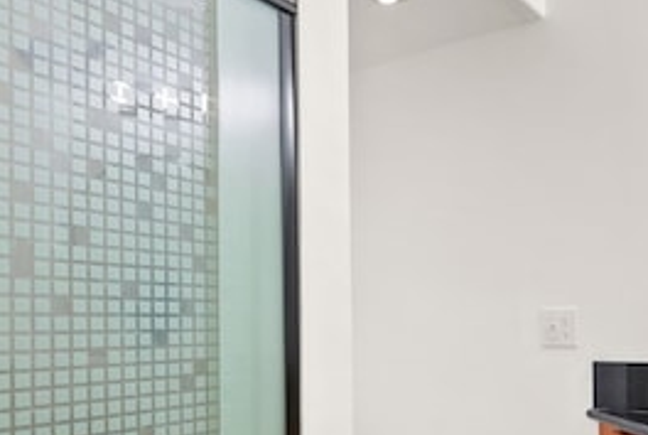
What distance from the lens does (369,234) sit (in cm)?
239

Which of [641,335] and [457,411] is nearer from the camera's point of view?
[641,335]

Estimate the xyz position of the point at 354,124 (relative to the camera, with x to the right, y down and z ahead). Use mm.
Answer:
(136, -328, 2515)

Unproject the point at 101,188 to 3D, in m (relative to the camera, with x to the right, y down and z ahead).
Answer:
(-0.31, -0.03, 1.14)

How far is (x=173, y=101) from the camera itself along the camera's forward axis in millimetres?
1256

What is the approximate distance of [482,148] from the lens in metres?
2.10

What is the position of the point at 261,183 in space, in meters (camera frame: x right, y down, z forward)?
(-0.10, -0.06, 1.32)

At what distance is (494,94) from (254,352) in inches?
48.7

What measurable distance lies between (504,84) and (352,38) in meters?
0.52

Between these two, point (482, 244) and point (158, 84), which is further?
point (482, 244)

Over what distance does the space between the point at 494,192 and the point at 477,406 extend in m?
0.68

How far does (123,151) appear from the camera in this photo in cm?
118

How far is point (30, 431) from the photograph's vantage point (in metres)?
1.02

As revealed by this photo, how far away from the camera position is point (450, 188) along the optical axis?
7.10ft

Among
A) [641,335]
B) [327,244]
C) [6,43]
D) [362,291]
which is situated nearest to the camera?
[6,43]

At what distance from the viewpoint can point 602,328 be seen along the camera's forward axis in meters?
1.73

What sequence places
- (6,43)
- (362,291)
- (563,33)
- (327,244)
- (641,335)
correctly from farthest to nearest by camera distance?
(362,291), (563,33), (641,335), (327,244), (6,43)

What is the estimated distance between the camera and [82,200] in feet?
3.68

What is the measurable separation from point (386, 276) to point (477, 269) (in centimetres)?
38

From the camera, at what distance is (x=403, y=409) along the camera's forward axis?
2.19m

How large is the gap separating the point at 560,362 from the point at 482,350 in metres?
0.27

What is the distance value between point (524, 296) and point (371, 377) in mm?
672

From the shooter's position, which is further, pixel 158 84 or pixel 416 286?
pixel 416 286
